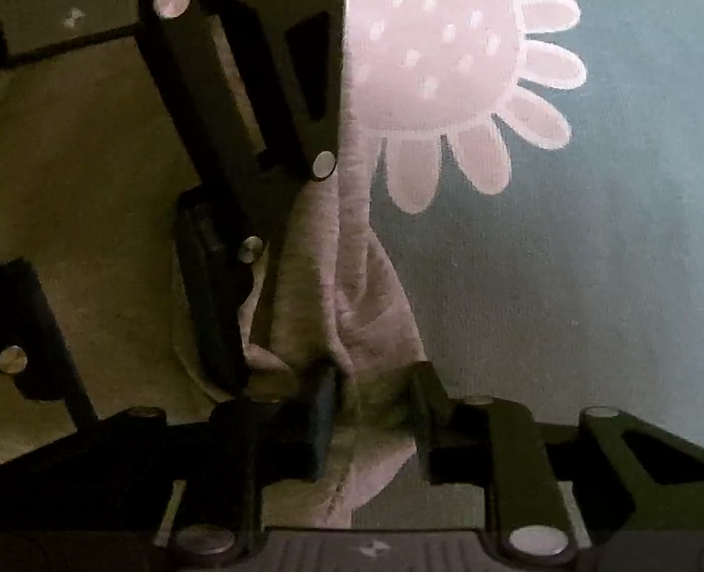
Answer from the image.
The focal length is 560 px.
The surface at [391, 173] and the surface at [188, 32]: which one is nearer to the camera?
surface at [188, 32]
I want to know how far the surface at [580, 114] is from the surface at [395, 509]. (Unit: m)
0.118
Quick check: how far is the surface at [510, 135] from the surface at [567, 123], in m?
0.018
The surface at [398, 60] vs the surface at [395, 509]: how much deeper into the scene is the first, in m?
0.020
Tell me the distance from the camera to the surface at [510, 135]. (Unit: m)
0.148
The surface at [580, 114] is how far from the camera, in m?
0.148
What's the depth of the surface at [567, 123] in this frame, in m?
0.148
